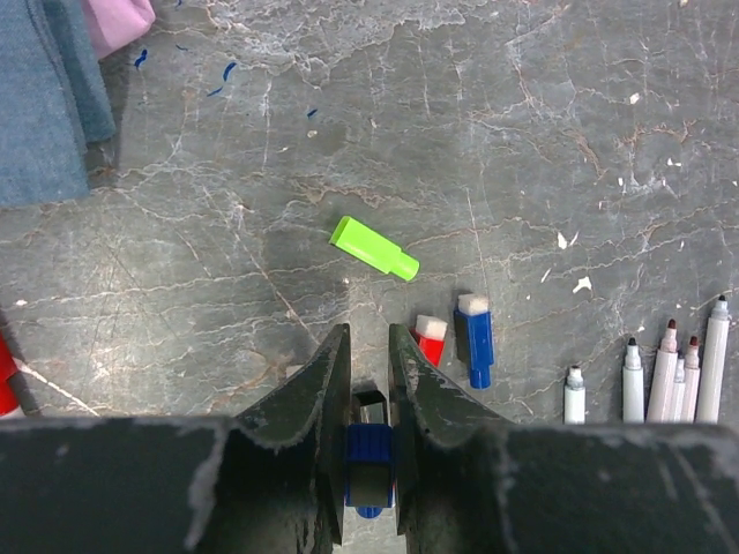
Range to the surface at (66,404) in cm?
About 15.7 cm
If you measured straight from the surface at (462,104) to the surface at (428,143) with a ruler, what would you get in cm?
About 2.2 cm
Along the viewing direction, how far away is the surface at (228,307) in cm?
About 16.8 cm
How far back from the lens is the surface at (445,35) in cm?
About 17.8 cm
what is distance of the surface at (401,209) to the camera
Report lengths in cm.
About 18.3 cm
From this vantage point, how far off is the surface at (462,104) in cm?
About 18.4 cm
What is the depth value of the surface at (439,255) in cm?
About 19.1 cm
